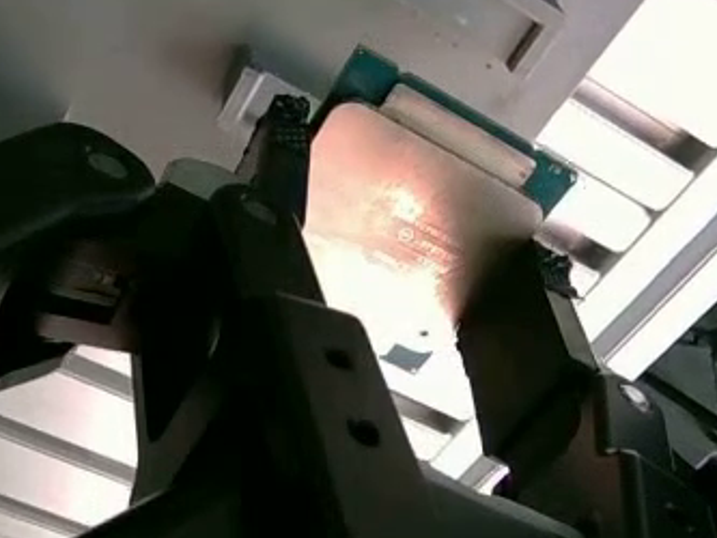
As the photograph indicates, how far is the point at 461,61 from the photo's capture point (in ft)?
0.689

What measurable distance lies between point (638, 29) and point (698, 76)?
22 millimetres

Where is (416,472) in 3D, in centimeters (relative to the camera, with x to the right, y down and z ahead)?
(0.5, 1.9, 7.8)

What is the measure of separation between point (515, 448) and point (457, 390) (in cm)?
15.5

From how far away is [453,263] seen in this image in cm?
15.0

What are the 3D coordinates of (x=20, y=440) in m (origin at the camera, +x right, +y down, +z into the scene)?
(-0.119, 0.061, 0.298)

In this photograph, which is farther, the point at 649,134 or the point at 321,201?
the point at 649,134

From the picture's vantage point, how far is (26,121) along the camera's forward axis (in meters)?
0.210

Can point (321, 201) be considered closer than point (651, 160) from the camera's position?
Yes

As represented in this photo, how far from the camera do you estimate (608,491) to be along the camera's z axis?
9.7 cm

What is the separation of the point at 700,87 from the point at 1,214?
0.619 feet

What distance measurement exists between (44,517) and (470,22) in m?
0.245

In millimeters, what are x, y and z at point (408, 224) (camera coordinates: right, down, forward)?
(8, -7, 146)

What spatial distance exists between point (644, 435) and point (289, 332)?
0.052 m

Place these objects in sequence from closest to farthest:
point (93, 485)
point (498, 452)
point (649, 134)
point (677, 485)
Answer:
point (677, 485)
point (498, 452)
point (649, 134)
point (93, 485)

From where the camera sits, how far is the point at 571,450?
0.114 metres

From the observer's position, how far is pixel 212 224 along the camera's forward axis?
10.6 centimetres

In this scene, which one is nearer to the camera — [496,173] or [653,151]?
[496,173]

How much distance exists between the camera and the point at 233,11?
204 millimetres

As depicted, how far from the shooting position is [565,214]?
245 mm

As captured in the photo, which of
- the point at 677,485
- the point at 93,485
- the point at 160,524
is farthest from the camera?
the point at 93,485

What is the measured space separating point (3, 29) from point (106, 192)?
129 millimetres

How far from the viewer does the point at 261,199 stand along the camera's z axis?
115 mm
